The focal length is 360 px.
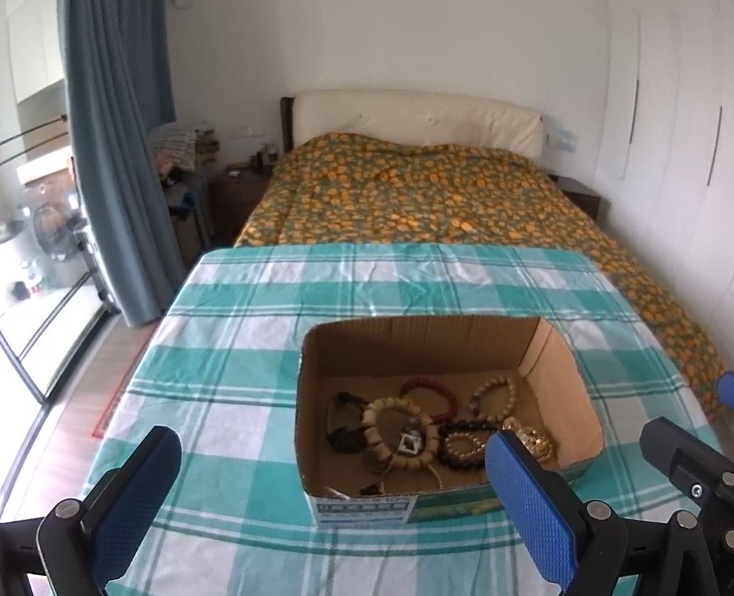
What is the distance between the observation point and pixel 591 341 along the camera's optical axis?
519 mm

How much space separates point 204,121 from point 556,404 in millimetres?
2568

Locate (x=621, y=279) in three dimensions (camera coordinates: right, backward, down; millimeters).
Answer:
(1036, -1222, -95)

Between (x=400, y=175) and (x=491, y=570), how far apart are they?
1931 millimetres

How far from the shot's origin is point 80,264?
1726 mm

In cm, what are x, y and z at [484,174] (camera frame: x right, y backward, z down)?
(70.4, -201.7, -74.0)

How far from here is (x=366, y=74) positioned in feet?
6.739

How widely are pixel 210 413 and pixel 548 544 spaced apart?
1.369 feet

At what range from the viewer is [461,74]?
6.741 feet

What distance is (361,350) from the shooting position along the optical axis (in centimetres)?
42.6

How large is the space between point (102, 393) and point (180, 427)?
4.429 ft

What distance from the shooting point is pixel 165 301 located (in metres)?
1.737

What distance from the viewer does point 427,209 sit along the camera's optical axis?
167.6cm

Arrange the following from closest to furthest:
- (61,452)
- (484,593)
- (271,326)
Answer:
(484,593) < (271,326) < (61,452)

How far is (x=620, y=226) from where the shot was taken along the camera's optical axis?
2202 millimetres

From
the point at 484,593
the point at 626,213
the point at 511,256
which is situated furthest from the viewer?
the point at 626,213

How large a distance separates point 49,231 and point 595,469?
8.633ft

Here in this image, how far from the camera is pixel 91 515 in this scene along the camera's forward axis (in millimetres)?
53

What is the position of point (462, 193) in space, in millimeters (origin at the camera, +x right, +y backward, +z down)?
(522, -1878, -569)

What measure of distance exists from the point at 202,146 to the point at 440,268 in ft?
6.720

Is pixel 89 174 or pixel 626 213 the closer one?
pixel 89 174

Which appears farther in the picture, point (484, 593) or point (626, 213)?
point (626, 213)
